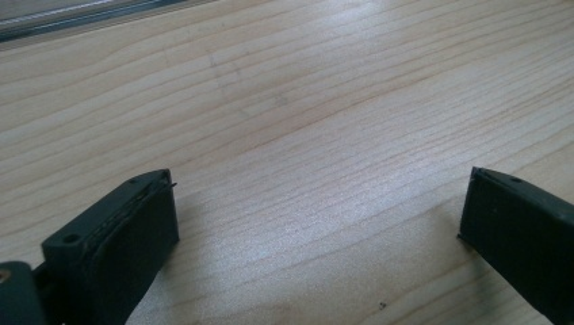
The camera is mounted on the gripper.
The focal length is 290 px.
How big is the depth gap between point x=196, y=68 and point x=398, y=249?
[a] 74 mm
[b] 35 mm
[b]

